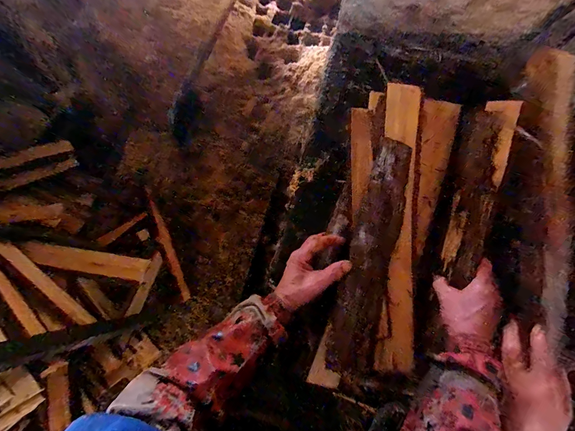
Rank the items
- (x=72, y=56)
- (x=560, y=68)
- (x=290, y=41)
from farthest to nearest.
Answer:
(x=290, y=41) → (x=72, y=56) → (x=560, y=68)

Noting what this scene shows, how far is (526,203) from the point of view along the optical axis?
424 mm

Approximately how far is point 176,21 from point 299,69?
0.590 meters

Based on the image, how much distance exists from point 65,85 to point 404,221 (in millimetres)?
1389

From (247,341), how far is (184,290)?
1.006 metres

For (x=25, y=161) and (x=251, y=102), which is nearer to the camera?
(x=25, y=161)

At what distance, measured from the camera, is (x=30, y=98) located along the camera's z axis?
1.087m

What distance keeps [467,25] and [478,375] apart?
57.6 centimetres

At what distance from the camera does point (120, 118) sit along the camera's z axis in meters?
1.389

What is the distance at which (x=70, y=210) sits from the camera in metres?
1.223

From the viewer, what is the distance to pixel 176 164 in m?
1.447

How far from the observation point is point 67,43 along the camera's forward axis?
3.853 feet

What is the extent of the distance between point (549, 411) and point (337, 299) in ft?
0.927

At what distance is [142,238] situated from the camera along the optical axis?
146.0 centimetres

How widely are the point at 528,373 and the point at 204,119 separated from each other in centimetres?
153.1

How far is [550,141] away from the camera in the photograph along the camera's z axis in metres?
0.400

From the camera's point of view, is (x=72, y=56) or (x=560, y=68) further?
(x=72, y=56)

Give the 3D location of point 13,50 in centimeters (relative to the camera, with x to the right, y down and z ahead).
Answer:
(-90.9, -54.8, 100.7)

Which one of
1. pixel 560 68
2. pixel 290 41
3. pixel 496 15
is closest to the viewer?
pixel 560 68

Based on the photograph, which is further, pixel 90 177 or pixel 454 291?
pixel 90 177

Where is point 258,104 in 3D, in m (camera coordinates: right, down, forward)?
(-0.144, -0.552, 1.490)

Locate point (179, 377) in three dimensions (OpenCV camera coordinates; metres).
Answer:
(-0.133, 0.199, 0.360)

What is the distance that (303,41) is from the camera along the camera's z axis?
1.638 meters
